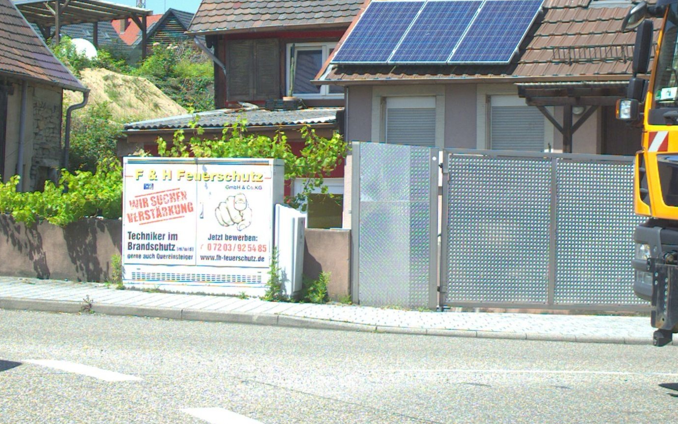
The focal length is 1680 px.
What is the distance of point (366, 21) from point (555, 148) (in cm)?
580

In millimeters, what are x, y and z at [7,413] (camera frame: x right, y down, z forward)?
(-1940, 1170, 9810)

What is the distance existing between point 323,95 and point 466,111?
572 cm

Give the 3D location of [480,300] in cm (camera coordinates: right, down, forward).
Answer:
(165, 102, 1963)

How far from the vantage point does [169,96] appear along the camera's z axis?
47.9 meters

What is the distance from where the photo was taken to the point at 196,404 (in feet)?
34.1

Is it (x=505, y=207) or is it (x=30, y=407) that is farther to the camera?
(x=505, y=207)

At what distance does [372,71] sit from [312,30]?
14.1 feet

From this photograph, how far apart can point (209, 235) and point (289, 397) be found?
8.59m

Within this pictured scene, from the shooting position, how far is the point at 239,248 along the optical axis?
19.1 metres

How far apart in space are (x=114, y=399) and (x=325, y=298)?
8877 mm

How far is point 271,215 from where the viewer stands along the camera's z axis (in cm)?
1907

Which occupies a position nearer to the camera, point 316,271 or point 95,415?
point 95,415

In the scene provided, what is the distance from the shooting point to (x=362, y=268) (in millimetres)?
19550

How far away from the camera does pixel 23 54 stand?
31877 millimetres

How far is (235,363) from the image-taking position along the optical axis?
13004 mm

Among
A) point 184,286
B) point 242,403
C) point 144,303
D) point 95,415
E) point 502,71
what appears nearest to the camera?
point 95,415

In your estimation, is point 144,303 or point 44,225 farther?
point 44,225

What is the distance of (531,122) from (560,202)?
513cm

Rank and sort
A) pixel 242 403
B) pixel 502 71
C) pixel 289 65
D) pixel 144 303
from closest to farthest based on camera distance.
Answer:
pixel 242 403 → pixel 144 303 → pixel 502 71 → pixel 289 65

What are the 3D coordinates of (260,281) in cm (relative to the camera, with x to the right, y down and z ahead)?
(-89, 78, 1909)

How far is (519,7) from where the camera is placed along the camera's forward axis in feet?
83.7

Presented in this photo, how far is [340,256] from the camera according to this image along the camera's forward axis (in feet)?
64.2
